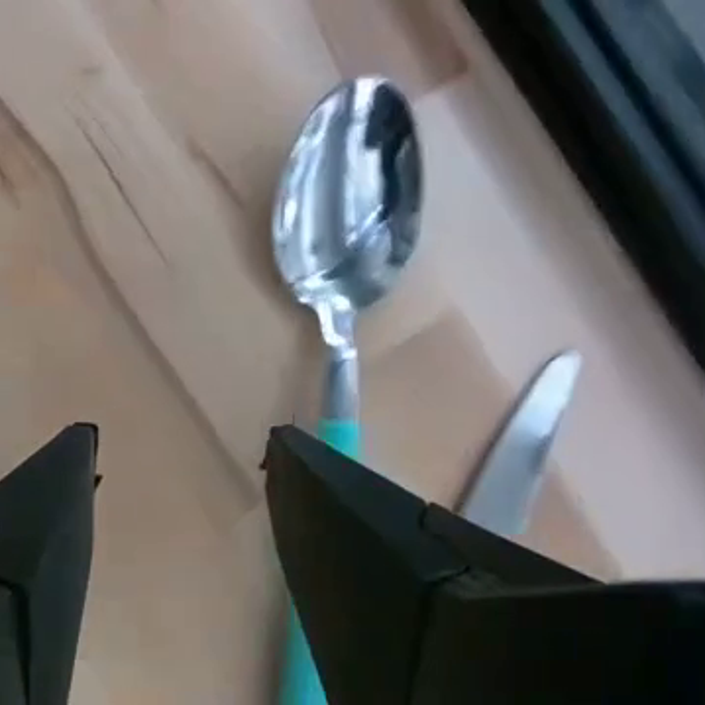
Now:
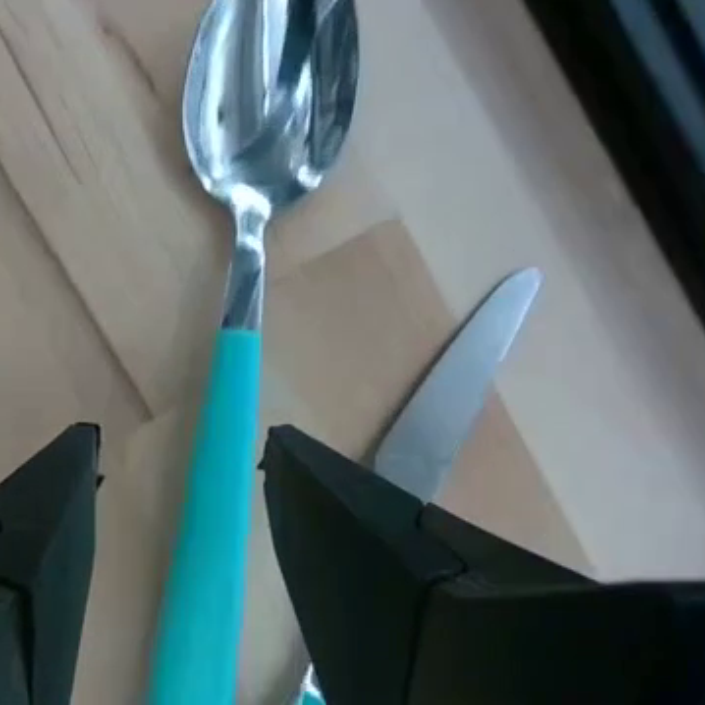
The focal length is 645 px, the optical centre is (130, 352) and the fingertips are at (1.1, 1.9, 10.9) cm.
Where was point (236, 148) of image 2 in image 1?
[325, 268]
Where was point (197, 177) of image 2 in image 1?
[286, 286]
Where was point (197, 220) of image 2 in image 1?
[285, 321]
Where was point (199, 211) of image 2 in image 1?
[287, 313]
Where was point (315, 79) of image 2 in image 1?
[393, 215]
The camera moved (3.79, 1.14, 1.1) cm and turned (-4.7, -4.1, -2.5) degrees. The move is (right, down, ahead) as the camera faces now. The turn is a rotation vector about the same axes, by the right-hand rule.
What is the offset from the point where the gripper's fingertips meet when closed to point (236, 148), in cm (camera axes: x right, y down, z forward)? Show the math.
In image 1: (325, 268)
Lens distortion: small
With the camera's turn undone = (325, 268) rotated by (4.7, 4.1, 2.5) degrees = (385, 221)
Shift in x = 385 - 236 = 149 px
Pixels from centre = 385 - 130 = 255 px
Depth = (focal length * move right - pixels from centre * move ahead) / shift = (645 * 3.79 - 255 * 1.1) / 149 = (2444.55 - 280.5) / 149 = 2164.05 / 149 = 14.5 cm
Right of the camera = (x - centre x) * depth / focal length = (236 - 130) * 14.5 / 645 = 2.4 cm
Down from the camera = (y - centre y) * depth / focal length = (148 - 352) * 14.5 / 645 = -4.6 cm
From the fingertips = (right, down, depth) - fingertips = (2.4, -4.6, 14.5) - (1.1, 1.9, 10.9) = (1.3, -6.5, 3.6) cm
Would closing now pinch that exact spot? no
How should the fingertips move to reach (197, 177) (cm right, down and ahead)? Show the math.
In image 1: (286, 286)
Lens distortion: small
With the camera's turn undone = (286, 286) rotated by (4.7, 4.1, 2.5) degrees = (342, 238)
Shift in x = 342 - 197 = 145 px
Pixels from centre = 342 - 130 = 212 px
Depth = (focal length * move right - pixels from centre * move ahead) / shift = (645 * 3.79 - 212 * 1.1) / 145 = (2444.55 - 233.2) / 145 = 2211.35 / 145 = 15.3 cm
Right of the camera = (x - centre x) * depth / focal length = (197 - 130) * 15.3 / 645 = 1.6 cm
Down from the camera = (y - centre y) * depth / focal length = (177 - 352) * 15.3 / 645 = -4.2 cm
From the fingertips = (right, down, depth) - fingertips = (1.6, -4.2, 15.3) - (1.1, 1.9, 10.9) = (0.5, -6.1, 4.4) cm
Would closing now pinch that exact spot? no
